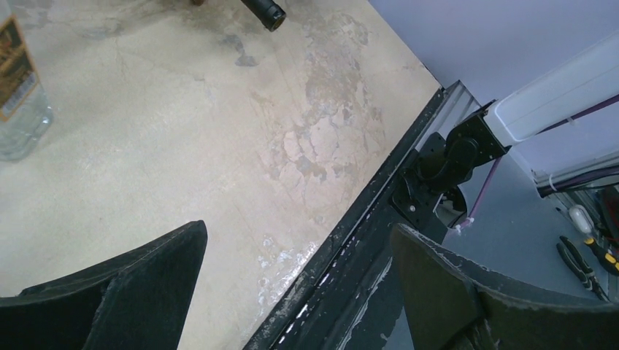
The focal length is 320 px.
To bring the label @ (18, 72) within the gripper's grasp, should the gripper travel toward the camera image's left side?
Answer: Yes
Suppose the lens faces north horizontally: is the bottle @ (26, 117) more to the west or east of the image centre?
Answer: West
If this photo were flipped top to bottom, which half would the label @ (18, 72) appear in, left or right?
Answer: Left
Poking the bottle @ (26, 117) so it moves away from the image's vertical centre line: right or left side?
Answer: Right
